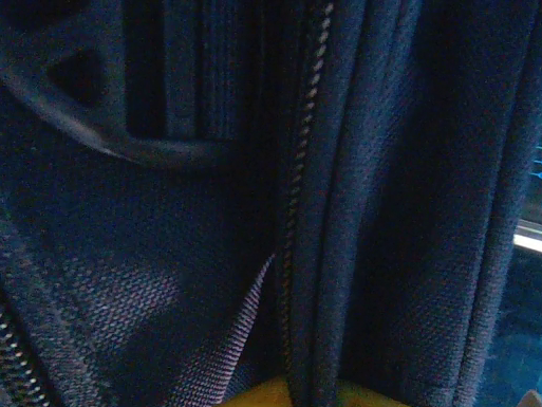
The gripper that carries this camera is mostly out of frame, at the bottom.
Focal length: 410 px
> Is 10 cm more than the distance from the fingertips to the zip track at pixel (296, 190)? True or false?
true
